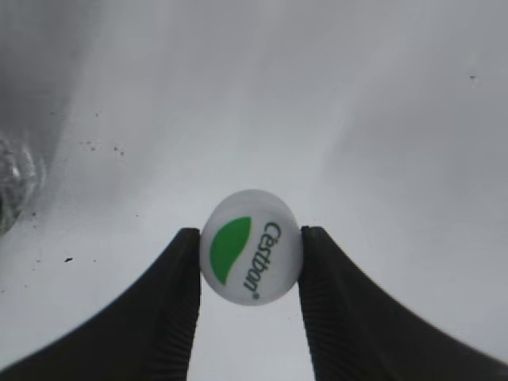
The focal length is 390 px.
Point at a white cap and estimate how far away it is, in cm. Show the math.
Position in the image: (251, 250)
Edges: (200, 247), (302, 247)
Size in pixels = 302 - 200 = 102 px
True size ≈ 2.9 cm
Distance from the camera = focal length · true size / size in pixels = 390 · 2.9 / 102 = 11.1 cm
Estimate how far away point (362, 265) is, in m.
0.18
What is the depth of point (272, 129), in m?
0.17
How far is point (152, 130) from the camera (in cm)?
16.7
